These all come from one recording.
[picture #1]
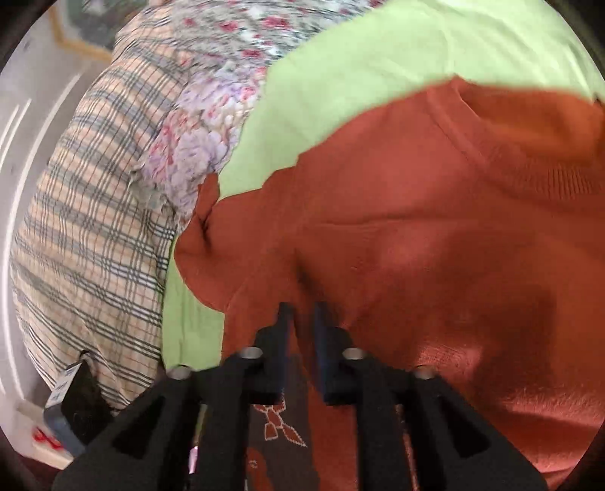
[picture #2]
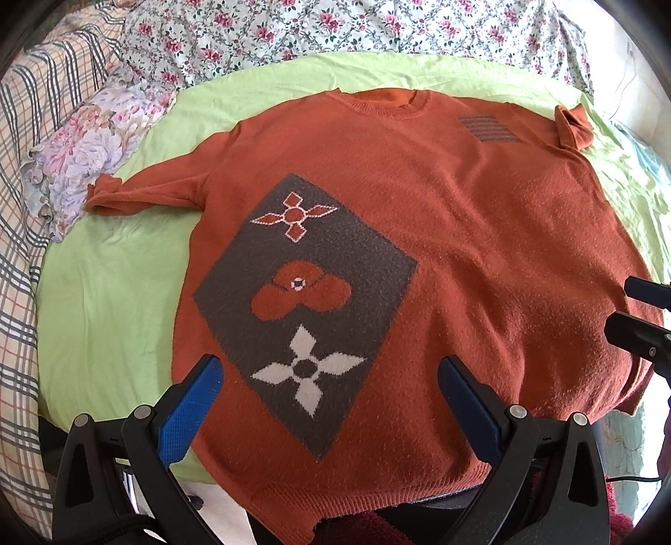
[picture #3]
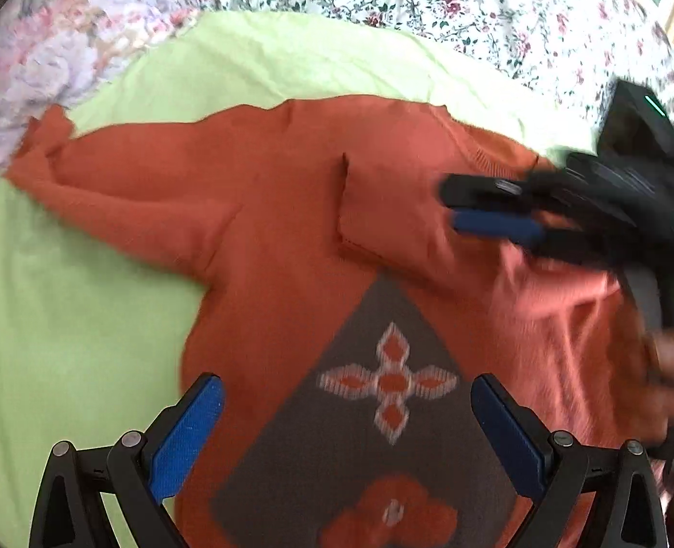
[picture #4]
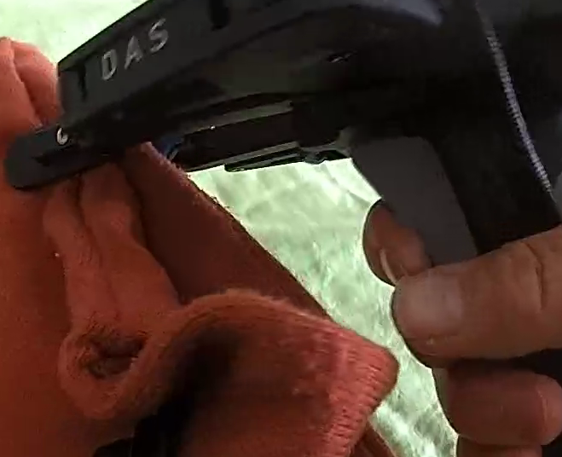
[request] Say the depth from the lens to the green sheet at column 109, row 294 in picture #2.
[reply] 21 centimetres
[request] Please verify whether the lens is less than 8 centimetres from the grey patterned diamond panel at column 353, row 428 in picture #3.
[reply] no
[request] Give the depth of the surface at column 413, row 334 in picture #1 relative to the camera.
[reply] 10 centimetres
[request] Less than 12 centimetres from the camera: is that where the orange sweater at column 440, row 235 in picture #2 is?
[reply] no
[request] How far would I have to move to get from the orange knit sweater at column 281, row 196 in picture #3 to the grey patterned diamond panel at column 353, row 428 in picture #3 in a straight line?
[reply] 14 centimetres
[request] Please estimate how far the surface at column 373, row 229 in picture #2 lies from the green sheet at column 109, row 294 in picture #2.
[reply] 29 centimetres
